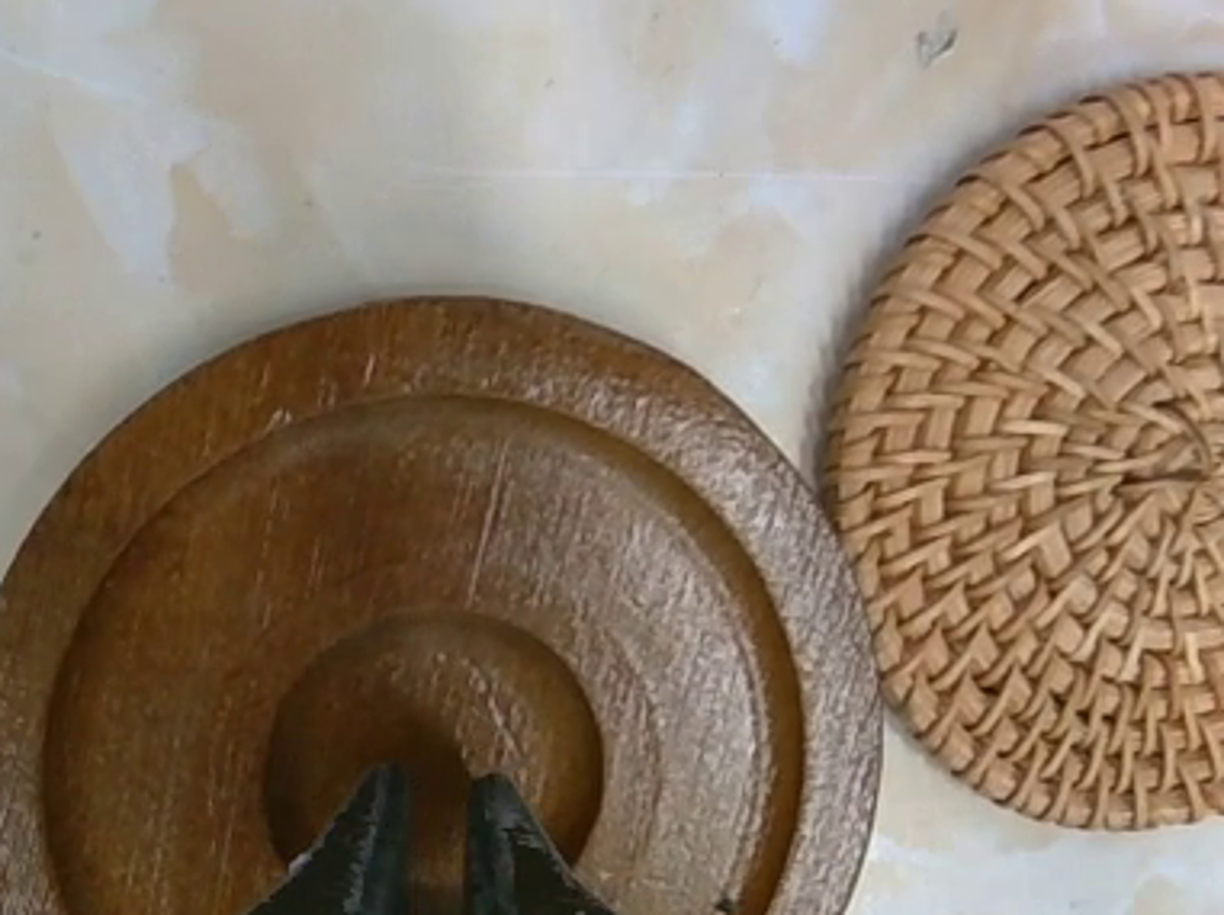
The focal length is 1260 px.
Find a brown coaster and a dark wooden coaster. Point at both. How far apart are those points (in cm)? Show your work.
Brown coaster: at (1138, 441), depth: about 16.0 cm
Dark wooden coaster: at (448, 537), depth: about 14.3 cm
Gap across the image: about 9.0 cm
Depth gap = 16.0 - 14.3 = 1.7 cm
Distance = sqrt(gap across the image^2 + depth gap^2) = sqrt(9.0^2 + 1.7^2) = 9.2 cm
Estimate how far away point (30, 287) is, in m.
0.139
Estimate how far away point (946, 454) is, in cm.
15.4
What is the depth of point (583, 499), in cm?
14.4
